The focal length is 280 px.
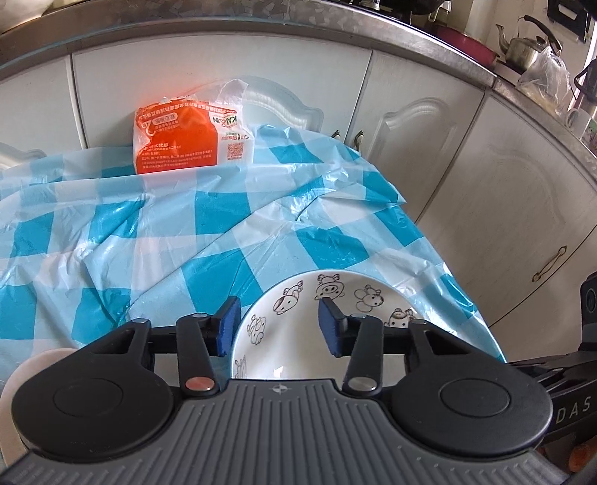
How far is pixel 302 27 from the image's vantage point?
0.854 feet

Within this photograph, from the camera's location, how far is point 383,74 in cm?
36.8

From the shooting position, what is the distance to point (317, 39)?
28.9 cm

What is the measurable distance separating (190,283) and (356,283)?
12.5 cm

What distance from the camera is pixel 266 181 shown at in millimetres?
294

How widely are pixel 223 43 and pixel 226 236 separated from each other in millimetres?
224

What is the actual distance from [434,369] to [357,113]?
1.447 feet

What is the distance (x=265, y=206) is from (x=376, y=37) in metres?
0.28

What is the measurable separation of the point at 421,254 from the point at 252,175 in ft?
0.66

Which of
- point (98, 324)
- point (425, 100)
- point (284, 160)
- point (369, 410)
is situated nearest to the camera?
point (369, 410)

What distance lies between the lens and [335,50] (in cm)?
31.1

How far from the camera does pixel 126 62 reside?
0.711 ft

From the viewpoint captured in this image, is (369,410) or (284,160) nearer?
(369,410)

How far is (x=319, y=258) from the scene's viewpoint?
24.8cm

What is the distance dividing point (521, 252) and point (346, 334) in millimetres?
709

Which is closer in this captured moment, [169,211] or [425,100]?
[169,211]

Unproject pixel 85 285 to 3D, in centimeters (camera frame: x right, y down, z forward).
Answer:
(-16.2, 3.5, 17.7)

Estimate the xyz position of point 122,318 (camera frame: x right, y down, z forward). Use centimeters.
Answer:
(-12.0, 5.5, 17.0)

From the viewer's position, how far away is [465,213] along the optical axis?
0.67 metres

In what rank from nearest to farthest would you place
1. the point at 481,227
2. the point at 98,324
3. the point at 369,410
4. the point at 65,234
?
1. the point at 369,410
2. the point at 98,324
3. the point at 65,234
4. the point at 481,227

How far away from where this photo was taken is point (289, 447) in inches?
1.67

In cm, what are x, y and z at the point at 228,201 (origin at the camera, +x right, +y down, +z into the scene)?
(-5.9, -4.1, 26.9)

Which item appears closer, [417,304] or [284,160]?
[417,304]
